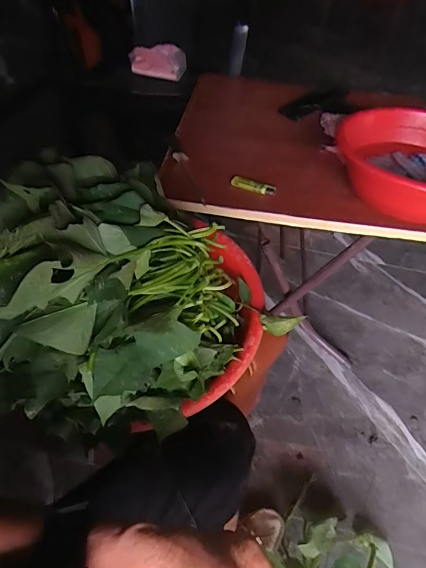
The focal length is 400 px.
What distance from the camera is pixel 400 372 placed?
934 millimetres

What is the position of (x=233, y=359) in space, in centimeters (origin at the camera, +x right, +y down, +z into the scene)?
(2.4, 8.8, 46.8)

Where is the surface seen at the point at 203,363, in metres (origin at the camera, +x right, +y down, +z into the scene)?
(-0.011, 0.089, 0.446)

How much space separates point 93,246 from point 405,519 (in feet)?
2.471

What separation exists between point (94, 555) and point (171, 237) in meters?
0.291

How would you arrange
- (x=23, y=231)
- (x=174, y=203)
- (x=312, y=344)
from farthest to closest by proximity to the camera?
(x=312, y=344)
(x=174, y=203)
(x=23, y=231)

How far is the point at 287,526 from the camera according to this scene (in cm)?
74.0

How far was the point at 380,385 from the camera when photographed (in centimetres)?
91.9

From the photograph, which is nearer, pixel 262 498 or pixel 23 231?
pixel 23 231

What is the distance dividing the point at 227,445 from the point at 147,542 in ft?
0.496

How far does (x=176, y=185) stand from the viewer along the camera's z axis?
2.381 ft

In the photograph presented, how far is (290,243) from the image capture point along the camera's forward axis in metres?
1.157

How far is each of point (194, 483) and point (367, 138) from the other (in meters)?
0.644

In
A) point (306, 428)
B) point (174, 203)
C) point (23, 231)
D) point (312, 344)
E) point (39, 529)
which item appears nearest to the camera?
point (39, 529)

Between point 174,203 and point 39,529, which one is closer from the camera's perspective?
point 39,529

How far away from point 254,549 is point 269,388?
60.9 cm

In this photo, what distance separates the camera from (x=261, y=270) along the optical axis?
1130 millimetres

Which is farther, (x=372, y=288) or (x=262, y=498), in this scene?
(x=372, y=288)

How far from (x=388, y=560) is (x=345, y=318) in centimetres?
51.8

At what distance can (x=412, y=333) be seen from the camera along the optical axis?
1018mm

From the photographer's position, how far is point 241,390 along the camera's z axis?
613mm

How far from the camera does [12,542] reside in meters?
0.295

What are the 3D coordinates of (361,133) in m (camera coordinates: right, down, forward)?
(0.268, -0.272, 0.721)
